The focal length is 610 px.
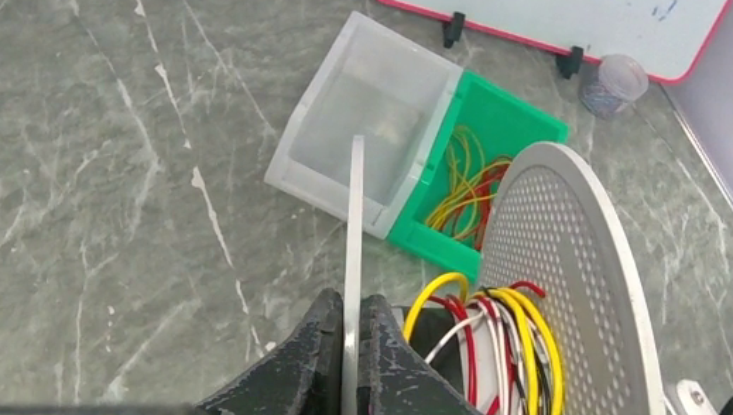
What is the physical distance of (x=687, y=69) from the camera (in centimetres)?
74.9

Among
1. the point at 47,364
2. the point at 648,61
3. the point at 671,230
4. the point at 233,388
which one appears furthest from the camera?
the point at 648,61

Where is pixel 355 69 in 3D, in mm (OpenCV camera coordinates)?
(-11, -143, 641)

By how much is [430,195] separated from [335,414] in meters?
0.523

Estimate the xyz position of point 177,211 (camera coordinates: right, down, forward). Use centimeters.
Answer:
(-16.5, 0.3, 53.6)

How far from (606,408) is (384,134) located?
0.508 meters

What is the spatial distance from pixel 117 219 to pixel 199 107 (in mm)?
135

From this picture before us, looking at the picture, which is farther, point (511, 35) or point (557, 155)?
point (511, 35)

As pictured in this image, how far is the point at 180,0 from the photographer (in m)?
0.632

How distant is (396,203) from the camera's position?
0.537 m

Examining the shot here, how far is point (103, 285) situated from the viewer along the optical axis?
0.491m

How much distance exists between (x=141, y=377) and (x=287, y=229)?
0.175 m

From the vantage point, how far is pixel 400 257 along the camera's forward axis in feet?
1.896

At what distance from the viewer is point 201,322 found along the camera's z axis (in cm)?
50.0

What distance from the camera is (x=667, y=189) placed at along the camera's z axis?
719 mm

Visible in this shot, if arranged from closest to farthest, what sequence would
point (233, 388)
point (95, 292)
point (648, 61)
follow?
point (233, 388) → point (95, 292) → point (648, 61)

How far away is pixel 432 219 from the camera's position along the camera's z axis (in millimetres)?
597

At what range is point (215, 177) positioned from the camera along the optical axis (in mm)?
559

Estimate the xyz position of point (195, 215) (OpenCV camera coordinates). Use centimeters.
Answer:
(-15.0, 0.7, 53.9)

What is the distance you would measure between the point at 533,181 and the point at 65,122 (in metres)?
0.475

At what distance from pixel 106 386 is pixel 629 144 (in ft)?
2.038

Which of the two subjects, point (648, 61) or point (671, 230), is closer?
point (671, 230)

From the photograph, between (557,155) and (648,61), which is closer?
(557,155)
